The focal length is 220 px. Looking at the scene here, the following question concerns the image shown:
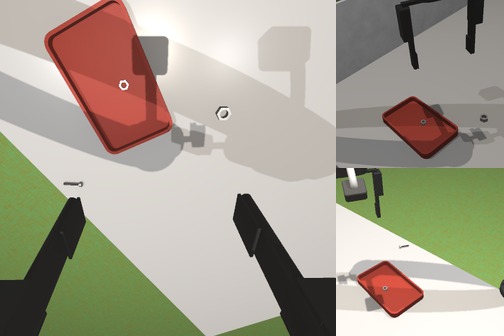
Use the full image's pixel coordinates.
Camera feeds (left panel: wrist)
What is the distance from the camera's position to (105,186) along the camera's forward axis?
1.307 feet

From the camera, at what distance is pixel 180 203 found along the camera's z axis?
42.9 centimetres

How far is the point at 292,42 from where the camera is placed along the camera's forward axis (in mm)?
313

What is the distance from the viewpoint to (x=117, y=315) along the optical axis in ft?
5.952

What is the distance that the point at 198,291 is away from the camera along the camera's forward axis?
56.3 cm

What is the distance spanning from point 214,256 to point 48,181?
1.040m

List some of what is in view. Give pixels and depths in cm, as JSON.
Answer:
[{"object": "bolt", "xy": [74, 184], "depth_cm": 38.4}, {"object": "tray", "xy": [98, 72], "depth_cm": 30.6}, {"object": "nut", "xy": [120, 84], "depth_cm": 31.0}]

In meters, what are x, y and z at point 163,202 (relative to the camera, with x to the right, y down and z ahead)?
(-0.009, 0.067, 0.424)

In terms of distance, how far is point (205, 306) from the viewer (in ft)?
1.948

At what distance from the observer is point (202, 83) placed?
32.8cm

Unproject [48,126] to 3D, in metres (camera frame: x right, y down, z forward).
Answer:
(-0.198, -0.069, 0.338)

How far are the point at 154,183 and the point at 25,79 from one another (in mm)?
267

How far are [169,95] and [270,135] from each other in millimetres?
182

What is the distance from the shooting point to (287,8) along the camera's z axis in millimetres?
294

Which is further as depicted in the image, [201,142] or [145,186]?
[145,186]

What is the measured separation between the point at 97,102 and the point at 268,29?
0.259 m
